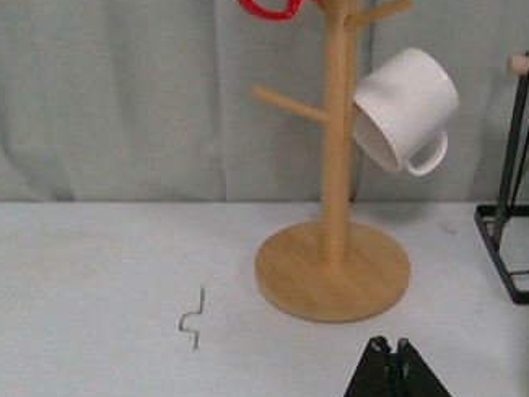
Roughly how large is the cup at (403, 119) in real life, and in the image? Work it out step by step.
Real size ≈ 8.7 cm
Edges: (362, 150), (451, 84)
Apparent size = √((451 - 362)² + (150 - 84)²) = 111 px
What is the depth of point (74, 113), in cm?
55.3
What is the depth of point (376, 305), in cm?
49.1
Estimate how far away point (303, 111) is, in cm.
44.4
